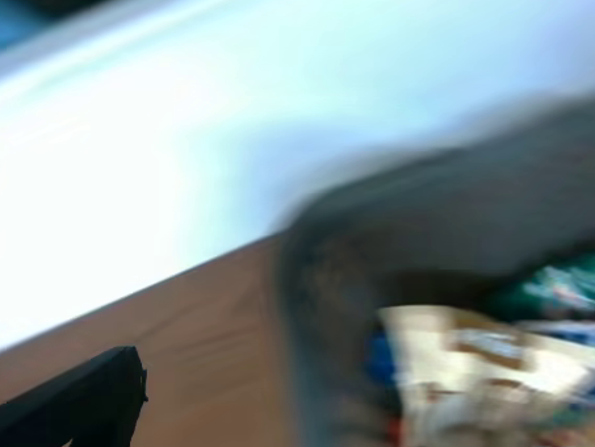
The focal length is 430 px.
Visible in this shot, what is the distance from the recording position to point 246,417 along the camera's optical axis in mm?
564

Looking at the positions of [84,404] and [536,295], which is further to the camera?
[536,295]

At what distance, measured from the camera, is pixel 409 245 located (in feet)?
1.334

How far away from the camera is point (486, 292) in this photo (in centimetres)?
45.8

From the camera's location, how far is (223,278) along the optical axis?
0.690 m

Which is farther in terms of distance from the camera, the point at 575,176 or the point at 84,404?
the point at 575,176

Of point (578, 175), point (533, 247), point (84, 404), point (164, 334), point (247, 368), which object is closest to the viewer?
point (84, 404)

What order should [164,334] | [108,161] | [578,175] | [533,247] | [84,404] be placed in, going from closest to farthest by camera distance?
[84,404]
[578,175]
[533,247]
[108,161]
[164,334]

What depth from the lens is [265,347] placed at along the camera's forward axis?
606 millimetres

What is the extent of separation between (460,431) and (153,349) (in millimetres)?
468

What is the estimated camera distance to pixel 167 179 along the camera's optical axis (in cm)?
55.9

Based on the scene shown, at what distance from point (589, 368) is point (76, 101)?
1.726 feet

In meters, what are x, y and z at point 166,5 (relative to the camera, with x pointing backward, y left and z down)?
(-0.419, 0.124, -0.207)

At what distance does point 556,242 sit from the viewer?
0.459 meters

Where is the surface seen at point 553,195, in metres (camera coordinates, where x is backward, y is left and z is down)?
(-0.389, -0.250, -0.028)

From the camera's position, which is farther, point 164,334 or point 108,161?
point 164,334

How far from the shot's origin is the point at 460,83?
559 mm

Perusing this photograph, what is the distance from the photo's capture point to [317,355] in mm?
356

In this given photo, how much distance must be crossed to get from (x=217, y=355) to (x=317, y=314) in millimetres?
308

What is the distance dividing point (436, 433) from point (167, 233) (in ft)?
1.453

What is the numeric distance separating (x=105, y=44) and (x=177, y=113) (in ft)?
0.312

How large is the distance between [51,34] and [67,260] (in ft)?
1.019

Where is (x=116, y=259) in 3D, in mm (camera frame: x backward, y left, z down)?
(-651, 260, 52)
